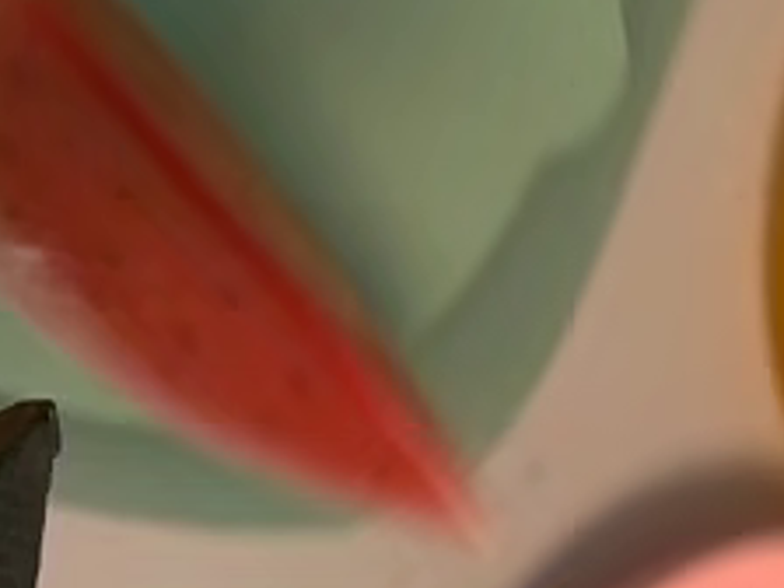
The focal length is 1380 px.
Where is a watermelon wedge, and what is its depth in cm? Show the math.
Position in the image: (57, 155)
Endpoints: (54, 335), (251, 162)
Span in the image = √((251 − 54)² + (335 − 162)²) = 262 px
Physical span ≈ 4.7 cm
Distance = focal length × physical span / span in the image = 1380 × 4.7 / 262 = 24.8 cm
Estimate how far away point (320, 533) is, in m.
0.278
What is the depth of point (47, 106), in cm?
23.0
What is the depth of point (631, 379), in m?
0.312
